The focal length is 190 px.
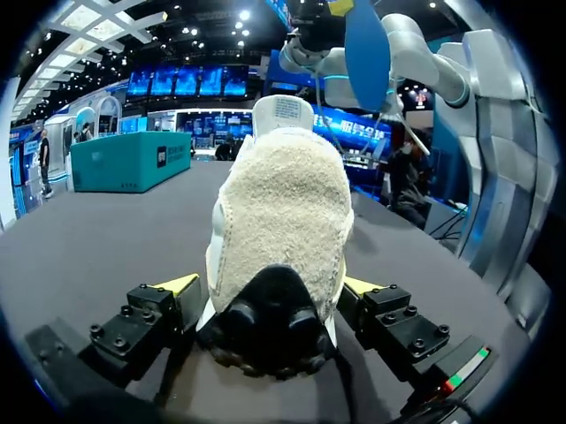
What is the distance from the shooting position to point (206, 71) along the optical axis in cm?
413.2

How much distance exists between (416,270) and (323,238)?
21.9cm

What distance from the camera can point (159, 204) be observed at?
0.297m

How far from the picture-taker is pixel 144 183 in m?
0.343

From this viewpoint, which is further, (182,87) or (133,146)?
(182,87)

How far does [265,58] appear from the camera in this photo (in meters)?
4.138

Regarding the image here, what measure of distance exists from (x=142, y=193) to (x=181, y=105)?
5.737 metres

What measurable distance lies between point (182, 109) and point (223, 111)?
50.89 inches

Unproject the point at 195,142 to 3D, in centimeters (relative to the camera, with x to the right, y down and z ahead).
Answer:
(-242.8, -205.9, 493.6)

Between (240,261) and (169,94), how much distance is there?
6376 mm

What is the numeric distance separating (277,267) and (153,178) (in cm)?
45.8

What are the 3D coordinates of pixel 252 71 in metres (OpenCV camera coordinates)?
(-0.739, -4.159, 4.355)

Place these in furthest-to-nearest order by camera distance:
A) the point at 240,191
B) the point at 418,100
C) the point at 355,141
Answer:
the point at 418,100
the point at 355,141
the point at 240,191

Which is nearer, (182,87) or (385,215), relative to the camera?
(385,215)

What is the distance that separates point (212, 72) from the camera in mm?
4187

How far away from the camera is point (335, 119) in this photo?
2411mm

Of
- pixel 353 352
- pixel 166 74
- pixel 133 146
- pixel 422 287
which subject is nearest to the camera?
pixel 353 352

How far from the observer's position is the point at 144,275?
13.7cm

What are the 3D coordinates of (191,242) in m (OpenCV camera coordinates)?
(-0.102, 0.037, 0.205)

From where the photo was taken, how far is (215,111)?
4725 mm

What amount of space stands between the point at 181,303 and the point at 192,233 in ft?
0.540

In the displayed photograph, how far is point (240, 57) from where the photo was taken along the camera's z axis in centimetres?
407.5
